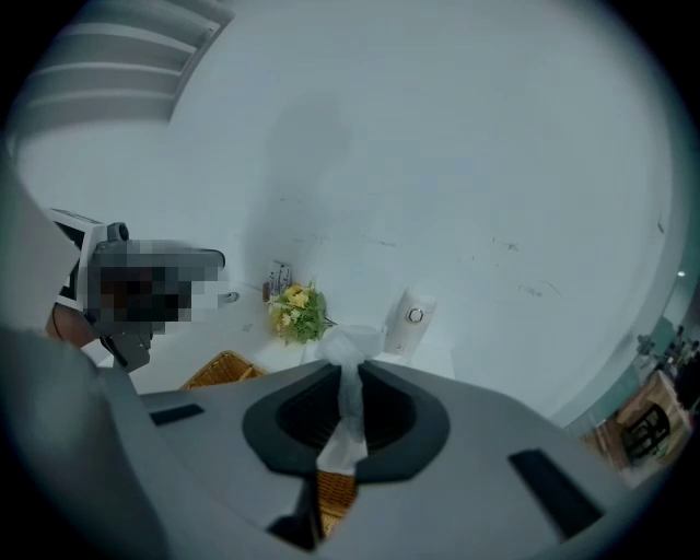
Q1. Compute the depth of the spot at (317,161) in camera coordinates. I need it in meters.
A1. approximately 0.325 meters

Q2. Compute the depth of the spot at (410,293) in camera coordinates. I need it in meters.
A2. approximately 0.255 meters

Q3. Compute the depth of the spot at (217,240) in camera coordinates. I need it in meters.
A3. approximately 0.543 meters

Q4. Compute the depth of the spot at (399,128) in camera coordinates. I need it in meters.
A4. approximately 0.248 meters

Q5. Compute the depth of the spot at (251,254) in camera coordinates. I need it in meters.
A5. approximately 0.501 meters

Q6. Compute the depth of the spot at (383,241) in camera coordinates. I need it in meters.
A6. approximately 0.347 meters

